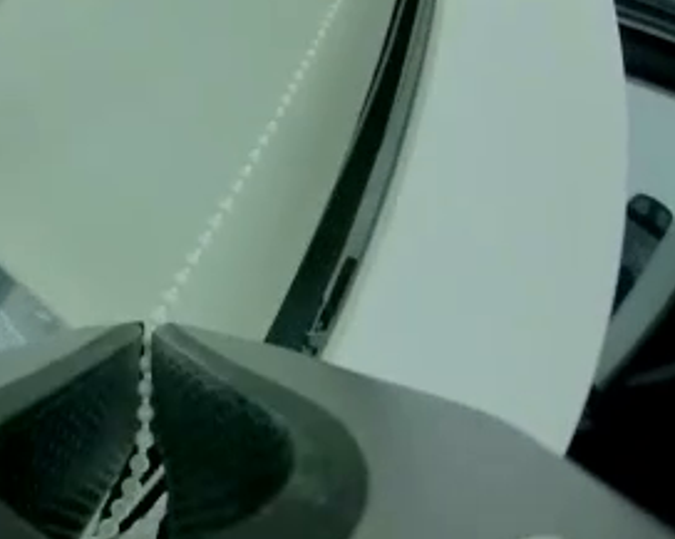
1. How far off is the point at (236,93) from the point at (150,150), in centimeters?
~10.0cm
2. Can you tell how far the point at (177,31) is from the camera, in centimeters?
~33.9cm
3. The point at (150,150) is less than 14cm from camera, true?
No
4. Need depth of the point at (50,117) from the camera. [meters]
~0.318m
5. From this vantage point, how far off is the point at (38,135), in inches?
~12.4in
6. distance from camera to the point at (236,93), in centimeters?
~31.4cm
